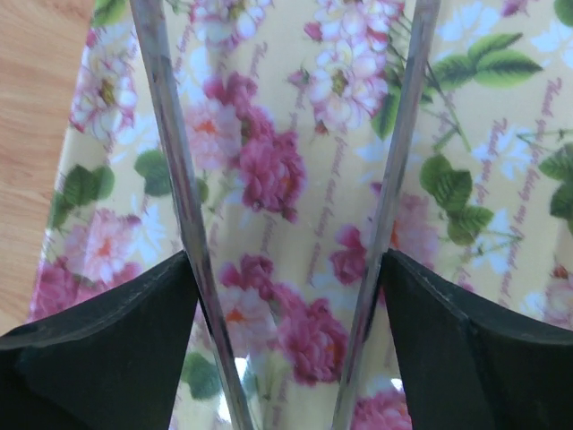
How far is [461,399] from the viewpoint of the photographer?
0.080m

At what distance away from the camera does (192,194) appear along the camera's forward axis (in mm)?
165

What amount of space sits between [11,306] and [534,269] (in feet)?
0.751

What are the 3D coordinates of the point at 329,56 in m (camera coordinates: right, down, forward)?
(0.018, -0.065, 0.158)

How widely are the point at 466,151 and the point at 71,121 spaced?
0.162 m

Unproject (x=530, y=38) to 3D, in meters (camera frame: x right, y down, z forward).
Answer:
(0.097, -0.070, 0.149)

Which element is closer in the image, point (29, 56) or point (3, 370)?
point (3, 370)

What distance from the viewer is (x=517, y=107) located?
0.148 metres

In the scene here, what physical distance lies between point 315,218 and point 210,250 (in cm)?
4.6

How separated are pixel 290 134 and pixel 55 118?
0.112 meters

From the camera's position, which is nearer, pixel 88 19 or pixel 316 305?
pixel 316 305

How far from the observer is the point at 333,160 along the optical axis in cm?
15.7

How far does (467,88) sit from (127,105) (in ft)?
0.473

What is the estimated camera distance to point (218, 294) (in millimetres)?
162

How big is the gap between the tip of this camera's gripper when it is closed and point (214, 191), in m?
0.041

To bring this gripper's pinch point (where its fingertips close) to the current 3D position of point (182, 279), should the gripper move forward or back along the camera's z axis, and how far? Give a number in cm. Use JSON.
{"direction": "back", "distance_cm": 2.2}

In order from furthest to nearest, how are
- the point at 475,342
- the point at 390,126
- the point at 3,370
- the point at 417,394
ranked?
1. the point at 390,126
2. the point at 417,394
3. the point at 475,342
4. the point at 3,370

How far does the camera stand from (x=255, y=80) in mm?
162

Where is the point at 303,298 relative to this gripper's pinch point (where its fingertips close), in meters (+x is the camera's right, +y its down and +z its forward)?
(0.010, 0.017, 0.008)

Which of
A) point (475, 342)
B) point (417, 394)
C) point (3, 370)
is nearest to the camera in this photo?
point (3, 370)

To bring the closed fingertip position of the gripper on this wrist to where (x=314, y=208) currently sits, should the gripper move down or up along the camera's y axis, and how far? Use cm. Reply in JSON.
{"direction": "up", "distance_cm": 2.0}

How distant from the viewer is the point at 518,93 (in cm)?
14.9

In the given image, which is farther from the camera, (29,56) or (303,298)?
(29,56)

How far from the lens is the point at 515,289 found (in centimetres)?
14.7

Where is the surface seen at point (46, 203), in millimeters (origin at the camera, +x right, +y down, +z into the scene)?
(-112, -5, 179)

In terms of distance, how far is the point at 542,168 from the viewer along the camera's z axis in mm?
147
